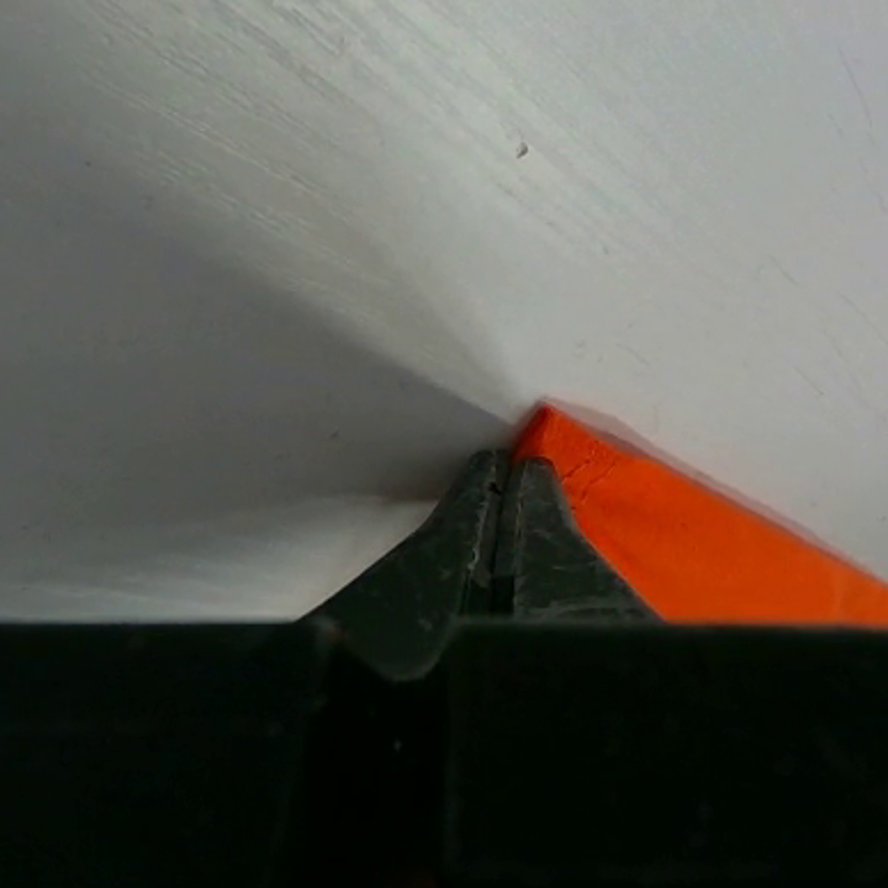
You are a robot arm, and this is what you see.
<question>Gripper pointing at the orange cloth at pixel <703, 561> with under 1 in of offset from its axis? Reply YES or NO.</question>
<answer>NO</answer>
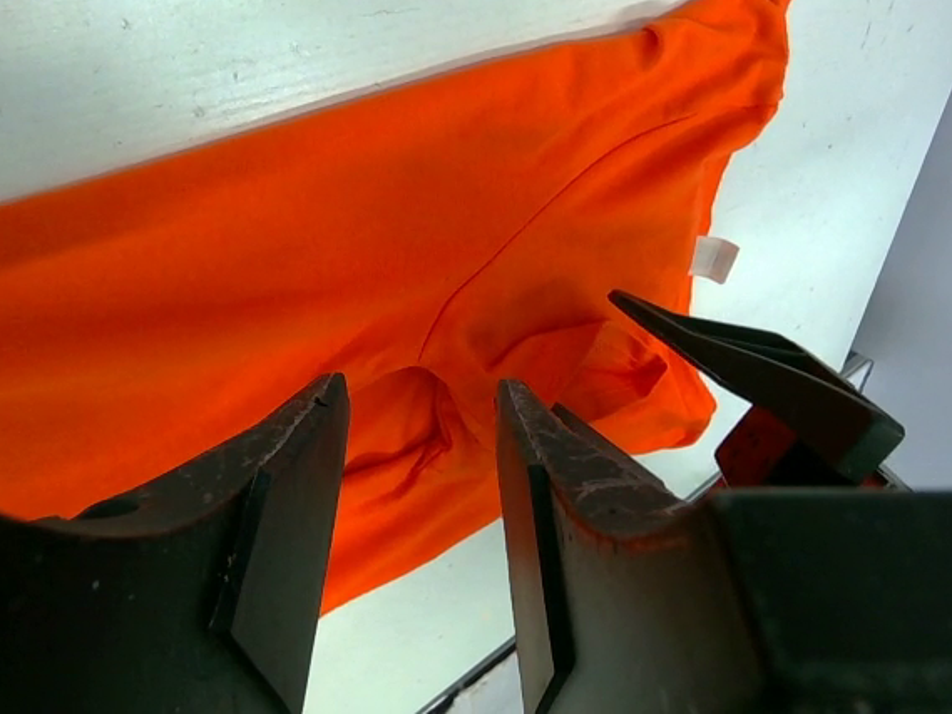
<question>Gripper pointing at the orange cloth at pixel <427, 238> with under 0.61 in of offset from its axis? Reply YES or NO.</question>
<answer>NO</answer>
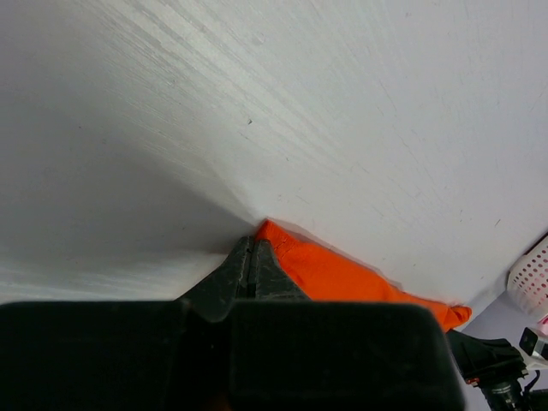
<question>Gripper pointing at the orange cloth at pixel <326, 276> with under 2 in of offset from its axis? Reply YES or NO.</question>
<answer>NO</answer>
